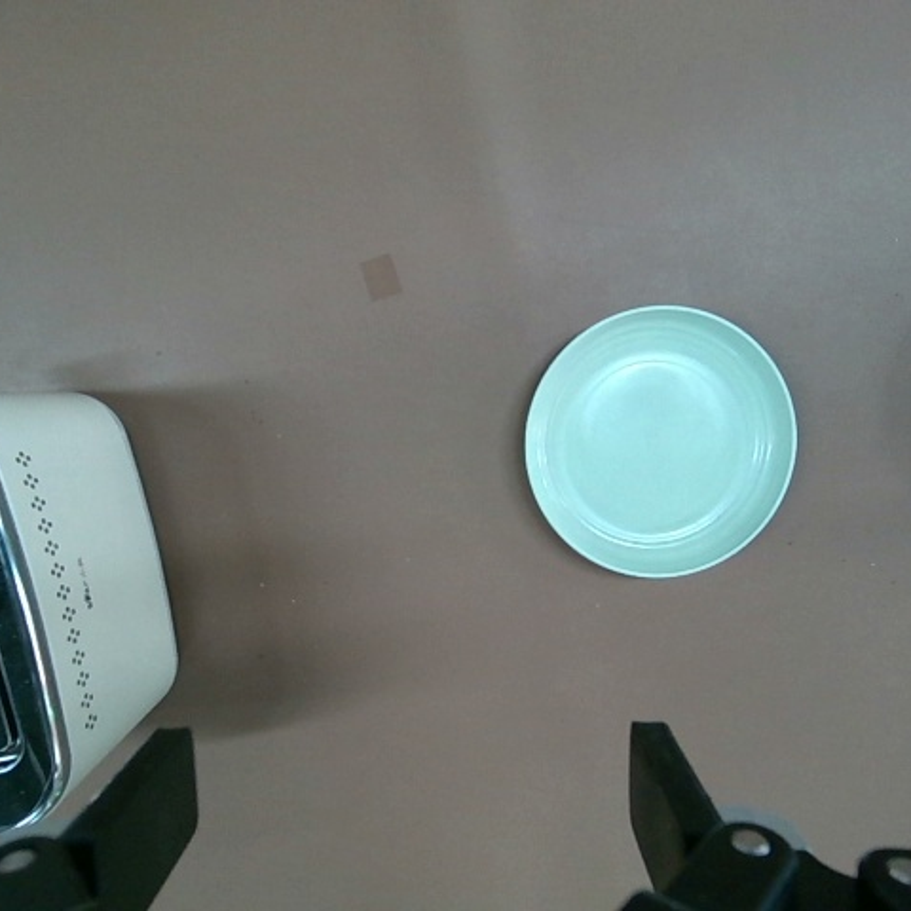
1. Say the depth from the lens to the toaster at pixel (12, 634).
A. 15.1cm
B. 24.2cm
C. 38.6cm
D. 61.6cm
C.
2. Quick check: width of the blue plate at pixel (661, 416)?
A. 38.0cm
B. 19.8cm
B.
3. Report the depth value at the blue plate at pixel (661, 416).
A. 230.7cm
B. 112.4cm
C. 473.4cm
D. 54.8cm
D.
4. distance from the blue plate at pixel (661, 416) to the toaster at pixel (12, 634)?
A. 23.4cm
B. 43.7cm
B.
